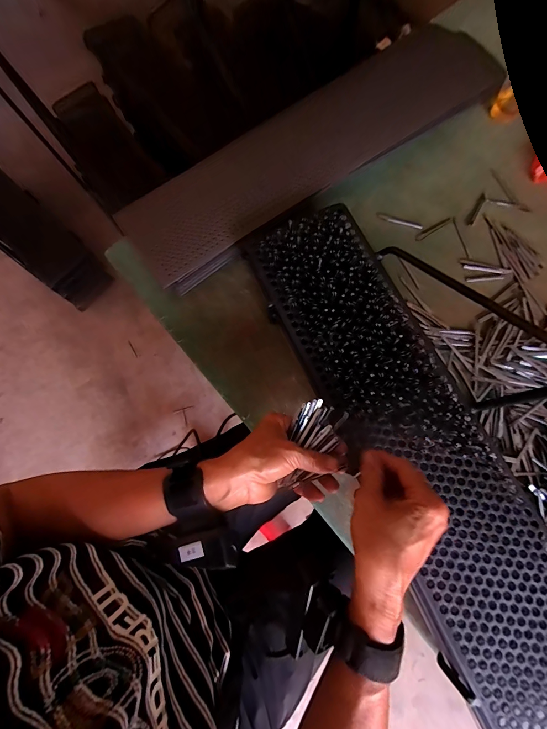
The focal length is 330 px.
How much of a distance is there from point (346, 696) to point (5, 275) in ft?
4.495

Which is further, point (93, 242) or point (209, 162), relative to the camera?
point (93, 242)

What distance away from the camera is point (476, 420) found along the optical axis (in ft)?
1.385

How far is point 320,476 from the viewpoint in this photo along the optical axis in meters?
0.330

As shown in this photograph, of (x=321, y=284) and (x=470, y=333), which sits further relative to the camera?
(x=470, y=333)

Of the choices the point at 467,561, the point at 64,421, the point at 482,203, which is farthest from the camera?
the point at 64,421

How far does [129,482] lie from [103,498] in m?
0.025

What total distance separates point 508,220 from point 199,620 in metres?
0.669

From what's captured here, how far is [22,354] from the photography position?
1.066 meters

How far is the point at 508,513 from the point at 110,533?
38.6 centimetres

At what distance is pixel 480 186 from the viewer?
0.517 m

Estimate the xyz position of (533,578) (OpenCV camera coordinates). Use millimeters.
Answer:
(253, 209, 319)

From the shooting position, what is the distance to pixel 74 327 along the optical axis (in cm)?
106.8

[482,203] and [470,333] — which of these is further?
[482,203]

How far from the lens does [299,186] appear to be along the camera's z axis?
18.63 inches

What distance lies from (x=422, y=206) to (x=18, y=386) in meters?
1.210

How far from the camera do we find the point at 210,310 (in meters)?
0.468

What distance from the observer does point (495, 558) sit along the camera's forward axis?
321mm

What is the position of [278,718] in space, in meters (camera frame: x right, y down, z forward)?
(0.006, 0.404, 0.372)

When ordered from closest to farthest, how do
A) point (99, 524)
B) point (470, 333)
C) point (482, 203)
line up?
point (99, 524) → point (470, 333) → point (482, 203)

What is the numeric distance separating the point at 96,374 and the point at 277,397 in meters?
0.838

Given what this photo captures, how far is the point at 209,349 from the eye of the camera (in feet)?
1.489

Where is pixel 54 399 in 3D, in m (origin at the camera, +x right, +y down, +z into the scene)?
(-0.689, 0.110, 1.028)
